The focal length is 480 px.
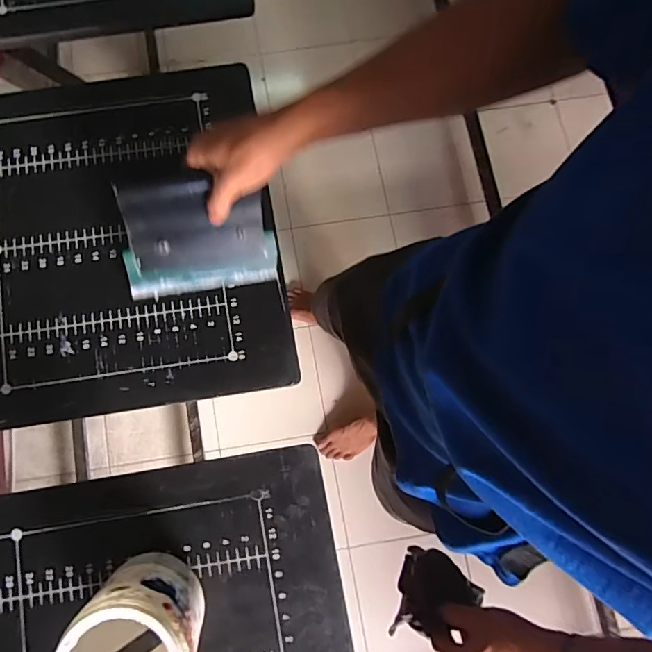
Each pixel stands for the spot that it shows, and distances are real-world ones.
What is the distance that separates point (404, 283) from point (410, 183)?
1.068 meters

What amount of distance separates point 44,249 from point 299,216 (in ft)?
3.394

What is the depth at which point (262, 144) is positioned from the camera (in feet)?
1.343

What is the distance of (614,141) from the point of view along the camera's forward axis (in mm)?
308

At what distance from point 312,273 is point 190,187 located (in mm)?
1055

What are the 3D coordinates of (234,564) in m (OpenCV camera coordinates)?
(-0.098, 0.246, 0.486)

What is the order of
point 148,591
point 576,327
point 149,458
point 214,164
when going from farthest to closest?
point 149,458
point 214,164
point 148,591
point 576,327

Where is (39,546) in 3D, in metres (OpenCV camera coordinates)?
(-0.295, 0.226, 0.451)

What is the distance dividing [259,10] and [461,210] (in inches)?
38.63

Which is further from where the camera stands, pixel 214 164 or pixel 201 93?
pixel 201 93

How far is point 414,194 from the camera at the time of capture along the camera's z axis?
1.557 meters

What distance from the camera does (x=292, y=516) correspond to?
497mm

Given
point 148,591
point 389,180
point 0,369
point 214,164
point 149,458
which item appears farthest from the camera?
point 389,180

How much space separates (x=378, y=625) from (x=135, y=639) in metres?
1.168

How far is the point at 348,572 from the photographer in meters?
1.375

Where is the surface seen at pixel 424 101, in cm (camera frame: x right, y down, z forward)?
(7.6, -18.4, 40.8)

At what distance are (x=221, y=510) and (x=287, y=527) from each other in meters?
0.070

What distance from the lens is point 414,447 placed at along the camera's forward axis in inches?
20.58

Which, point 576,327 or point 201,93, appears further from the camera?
point 201,93

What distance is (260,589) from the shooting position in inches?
19.22

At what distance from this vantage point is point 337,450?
4.578 feet

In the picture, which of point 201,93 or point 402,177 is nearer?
point 201,93

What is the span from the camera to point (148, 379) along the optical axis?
503mm
